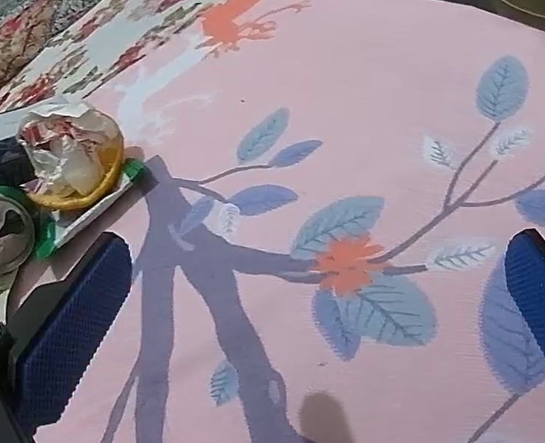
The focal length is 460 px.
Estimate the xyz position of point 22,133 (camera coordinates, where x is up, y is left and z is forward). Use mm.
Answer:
(51, 174, 281)

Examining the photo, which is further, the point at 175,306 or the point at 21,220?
the point at 21,220

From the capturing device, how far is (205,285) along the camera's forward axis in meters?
0.206

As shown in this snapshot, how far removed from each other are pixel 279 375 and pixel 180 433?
1.81 inches

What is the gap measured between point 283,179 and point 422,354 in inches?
4.57

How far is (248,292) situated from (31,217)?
0.184 metres

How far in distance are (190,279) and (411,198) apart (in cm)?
10.6

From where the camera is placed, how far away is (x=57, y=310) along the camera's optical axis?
8.6 cm

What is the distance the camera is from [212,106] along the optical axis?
1.038 feet

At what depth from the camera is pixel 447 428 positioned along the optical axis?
4.81 inches

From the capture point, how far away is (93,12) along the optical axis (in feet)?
4.035

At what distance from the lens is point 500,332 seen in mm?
131

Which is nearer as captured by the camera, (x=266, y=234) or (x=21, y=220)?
(x=266, y=234)

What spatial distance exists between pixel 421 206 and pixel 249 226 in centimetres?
8.1

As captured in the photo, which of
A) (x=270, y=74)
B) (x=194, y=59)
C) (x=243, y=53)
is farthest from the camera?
(x=194, y=59)

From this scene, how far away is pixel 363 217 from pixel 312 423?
87mm

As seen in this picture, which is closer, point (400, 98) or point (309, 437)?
point (309, 437)

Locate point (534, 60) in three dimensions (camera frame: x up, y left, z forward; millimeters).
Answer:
(72, -126, 185)

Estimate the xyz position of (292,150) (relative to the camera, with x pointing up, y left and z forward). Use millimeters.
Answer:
(37, -10, 239)

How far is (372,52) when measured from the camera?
0.261m

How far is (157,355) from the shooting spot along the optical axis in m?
0.191

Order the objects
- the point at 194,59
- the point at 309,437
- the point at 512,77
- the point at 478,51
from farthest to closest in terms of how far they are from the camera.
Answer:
1. the point at 194,59
2. the point at 478,51
3. the point at 512,77
4. the point at 309,437

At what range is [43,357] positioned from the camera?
0.256 ft
